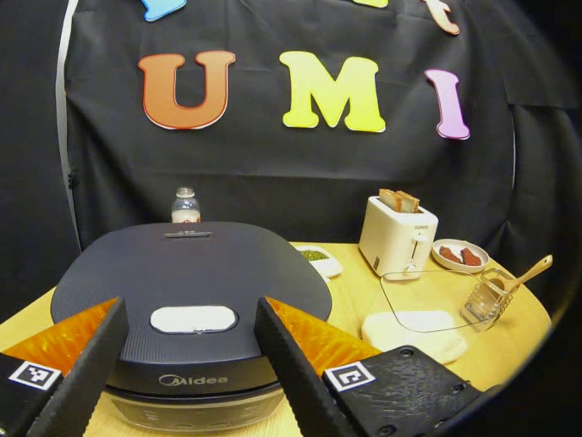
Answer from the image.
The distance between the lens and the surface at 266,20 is 62.3 centimetres.
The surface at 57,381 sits 4.6 centimetres from the camera.
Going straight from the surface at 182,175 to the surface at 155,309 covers 65.5 centimetres.
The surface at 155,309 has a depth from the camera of 14.4 centimetres.
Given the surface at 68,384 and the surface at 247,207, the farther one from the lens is the surface at 247,207.
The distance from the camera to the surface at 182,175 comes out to 72.2 centimetres.
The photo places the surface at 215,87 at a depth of 66.5 centimetres.
